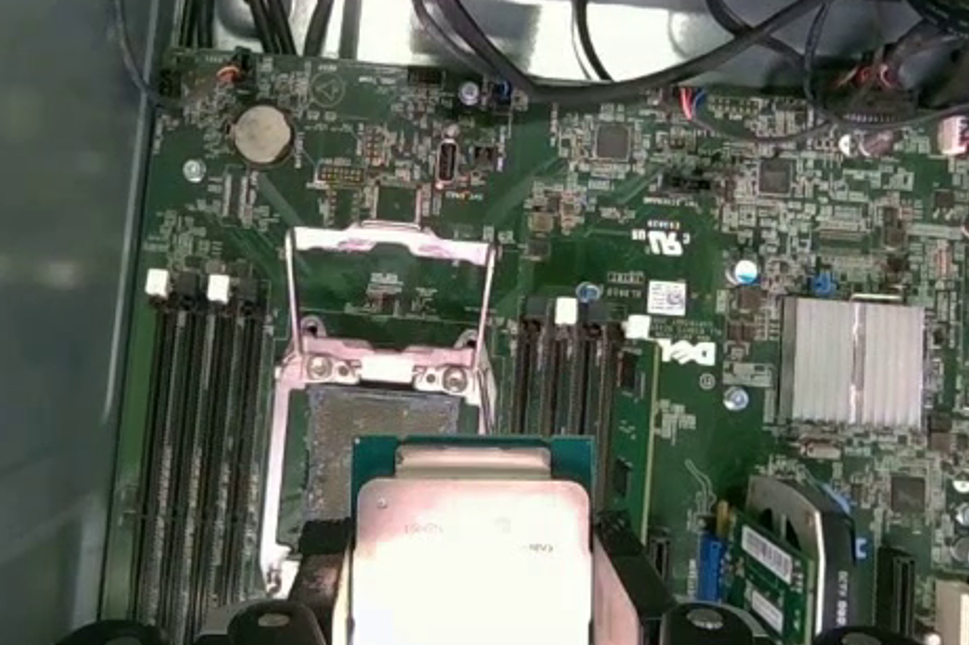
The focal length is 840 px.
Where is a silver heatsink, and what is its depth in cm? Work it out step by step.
Position in the image: (854, 354)
Opposite edges: (782, 359), (924, 367)
Apparent size = sqrt((924 - 782)^2 + (367 - 359)^2) = 142 px
Real size: about 4.7 cm
Distance = focal length * real size / apparent size = 840 * 4.7 / 142 = 27.8 cm
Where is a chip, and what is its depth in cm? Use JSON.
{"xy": [610, 137], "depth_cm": 29.5}
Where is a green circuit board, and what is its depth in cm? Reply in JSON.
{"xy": [616, 206], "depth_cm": 29.3}
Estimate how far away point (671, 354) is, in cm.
28.8
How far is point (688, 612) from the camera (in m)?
0.109
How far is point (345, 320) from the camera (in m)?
0.290
